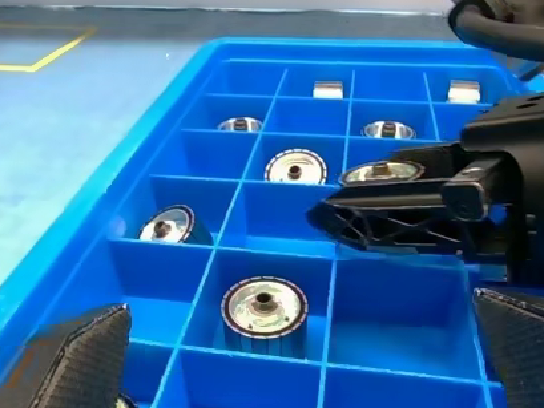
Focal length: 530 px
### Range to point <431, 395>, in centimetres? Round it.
18 cm

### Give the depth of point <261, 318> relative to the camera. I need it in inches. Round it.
8 in

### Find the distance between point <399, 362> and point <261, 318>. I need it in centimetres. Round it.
6 cm

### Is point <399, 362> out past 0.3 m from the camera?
no

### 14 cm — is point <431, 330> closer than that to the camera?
no

